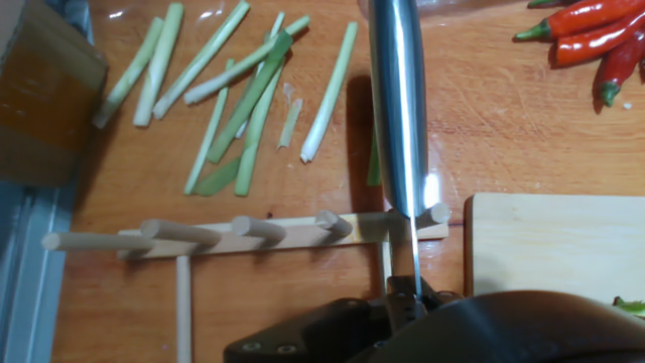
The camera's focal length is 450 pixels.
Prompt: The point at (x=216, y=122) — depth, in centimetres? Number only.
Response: 32.1

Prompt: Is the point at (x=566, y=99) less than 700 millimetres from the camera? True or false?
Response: True

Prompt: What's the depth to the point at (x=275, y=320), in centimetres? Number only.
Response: 29.9

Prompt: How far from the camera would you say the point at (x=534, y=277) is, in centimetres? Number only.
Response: 27.5

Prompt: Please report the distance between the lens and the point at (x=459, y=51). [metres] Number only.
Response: 0.319

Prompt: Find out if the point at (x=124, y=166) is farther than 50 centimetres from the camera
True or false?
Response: False

